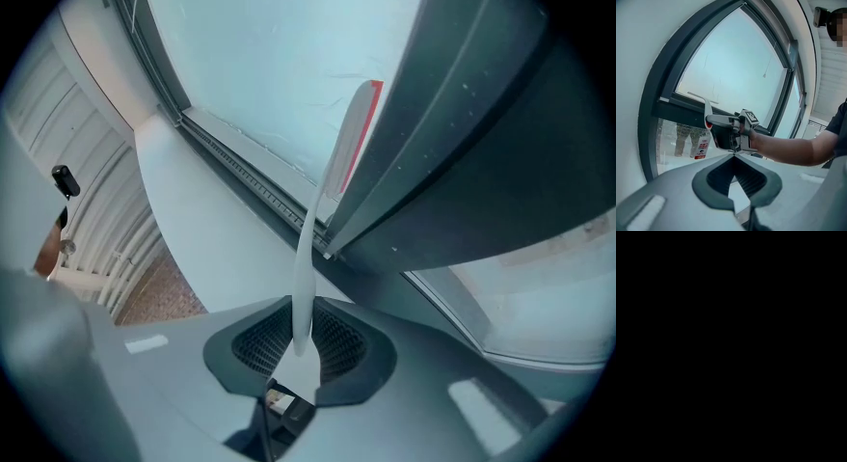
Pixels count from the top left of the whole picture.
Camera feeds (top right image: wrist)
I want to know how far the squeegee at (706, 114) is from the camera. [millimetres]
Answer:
225 mm
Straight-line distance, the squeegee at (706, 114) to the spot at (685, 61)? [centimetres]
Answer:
19.5 cm
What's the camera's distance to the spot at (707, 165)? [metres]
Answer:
0.070 m
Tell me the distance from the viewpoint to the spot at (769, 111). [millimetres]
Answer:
695 mm
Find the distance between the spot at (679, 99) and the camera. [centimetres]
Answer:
24.1 cm
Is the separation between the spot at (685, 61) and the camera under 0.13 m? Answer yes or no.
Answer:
No
